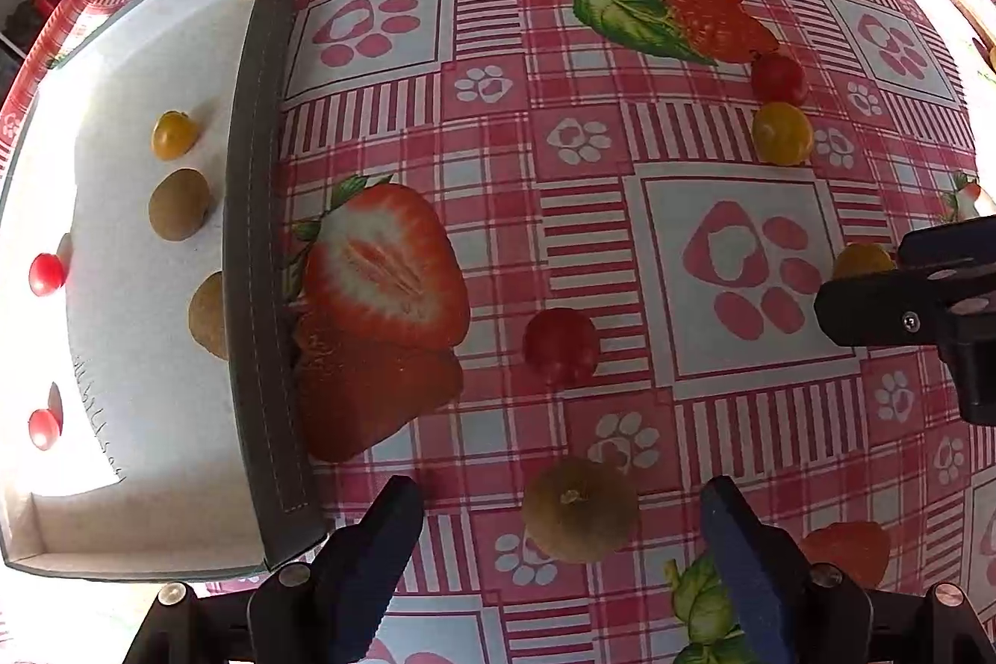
Prompt: The brownish-yellow round fruit @ (582,506) is fixed in place; which horizontal direction should the yellow tomato @ (781,131) be shifted to reach it?
Response: left

Prompt: Horizontal position check: is the yellow tomato @ (781,131) right or left of the red tomato @ (561,347) in the image?
Response: right

Prompt: Does the brownish-yellow round fruit @ (582,506) measure under 6 centimeters across? Yes or no?
Response: yes

Prompt: Does the red tomato @ (561,347) need to move down or up in the image so that it reaches the brownish-yellow round fruit @ (582,506)?
Response: down

Prompt: Is the red tomato @ (561,347) too wide to go between the gripper's fingers at their full opening of 4 centimeters? Yes or no?
Response: no

Prompt: Quick one: in the image, is the yellow tomato @ (781,131) down or up from the brownish-yellow round fruit @ (582,506)?
Response: up

